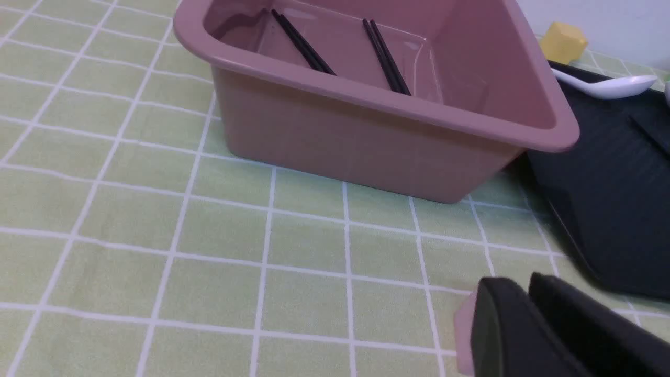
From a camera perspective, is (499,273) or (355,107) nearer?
(355,107)

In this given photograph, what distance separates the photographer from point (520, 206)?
1.172 feet

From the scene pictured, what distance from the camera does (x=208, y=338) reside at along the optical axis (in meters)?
0.224

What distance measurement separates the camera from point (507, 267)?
1.016ft

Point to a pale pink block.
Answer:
(464, 335)

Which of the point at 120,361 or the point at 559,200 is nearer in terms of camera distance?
the point at 120,361

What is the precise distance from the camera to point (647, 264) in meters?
0.341

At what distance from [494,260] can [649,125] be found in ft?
1.040

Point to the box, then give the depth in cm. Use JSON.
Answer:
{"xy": [366, 142], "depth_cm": 28.1}

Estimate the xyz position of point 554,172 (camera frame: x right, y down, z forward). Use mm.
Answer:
(177, -18, 387)

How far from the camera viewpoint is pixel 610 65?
1.996 ft

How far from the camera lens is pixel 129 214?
25.8cm

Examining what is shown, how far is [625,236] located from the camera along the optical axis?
0.357 m

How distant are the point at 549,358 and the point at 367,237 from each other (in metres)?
0.209

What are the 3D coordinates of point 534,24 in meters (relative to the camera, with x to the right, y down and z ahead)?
(0.251, -0.216, 0.605)

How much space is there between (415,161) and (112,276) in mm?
180

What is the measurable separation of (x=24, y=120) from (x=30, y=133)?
0.013 meters

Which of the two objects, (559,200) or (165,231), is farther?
(559,200)

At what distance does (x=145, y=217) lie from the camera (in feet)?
0.854
